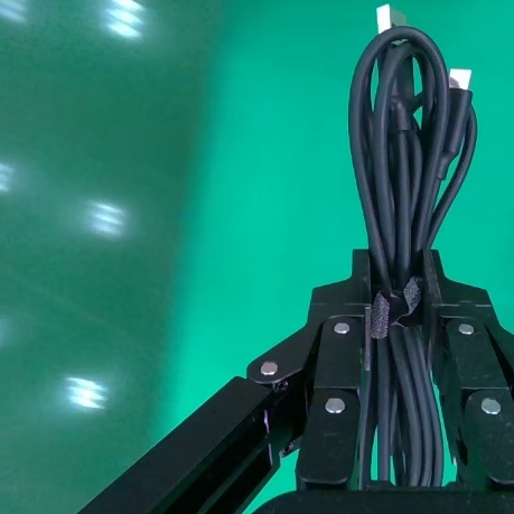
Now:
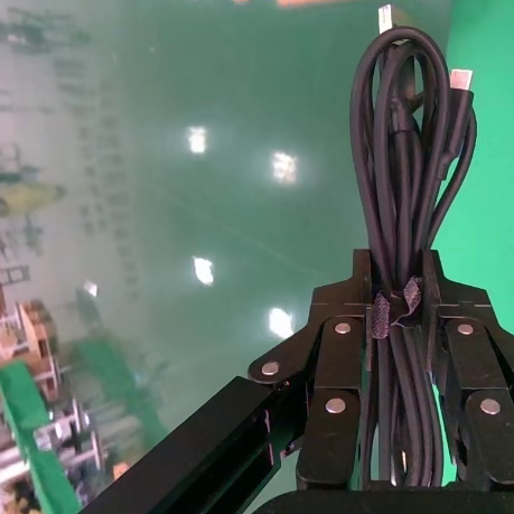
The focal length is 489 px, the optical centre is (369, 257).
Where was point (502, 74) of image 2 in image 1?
[264, 93]
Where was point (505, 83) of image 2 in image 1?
[267, 101]
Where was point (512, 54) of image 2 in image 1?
[273, 74]
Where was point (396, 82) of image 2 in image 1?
moved
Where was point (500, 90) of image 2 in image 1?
[262, 108]
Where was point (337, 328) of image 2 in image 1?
on the gripper
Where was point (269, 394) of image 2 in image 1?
on the gripper
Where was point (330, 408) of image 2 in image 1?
on the gripper
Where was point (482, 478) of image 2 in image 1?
on the gripper
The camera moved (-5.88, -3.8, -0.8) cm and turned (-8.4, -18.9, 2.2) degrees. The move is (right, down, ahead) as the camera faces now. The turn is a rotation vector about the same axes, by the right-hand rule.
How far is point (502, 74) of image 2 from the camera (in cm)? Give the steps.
Match in image 1: (264, 93)
Lens distortion: small
Without the rotation = (264, 93) rotated by (8.4, 18.9, -2.2) degrees = (418, 13)
Disparity in x = 418 - 502 = -84 px
Pixels from centre = 418 - 369 = 49 px
Depth = (focal length · move right - pixels from centre · move ahead) / disparity = (489 · (-5.88) - 49 · (-0.8)) / (-84) = (-2875.32 - (-39.2)) / (-84) = -2836.12 / (-84) = 33.8 cm
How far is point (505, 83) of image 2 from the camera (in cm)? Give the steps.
Match in image 1: (267, 101)
Lens distortion: small
Without the rotation = (267, 101) rotated by (8.4, 18.9, -2.2) degrees = (422, 21)
Disparity in x = 422 - 505 = -83 px
Pixels from centre = 422 - 369 = 53 px
Depth = (focal length · move right - pixels from centre · move ahead) / disparity = (489 · (-5.88) - 53 · (-0.8)) / (-83) = (-2875.32 - (-42.4)) / (-83) = -2832.92 / (-83) = 34.1 cm
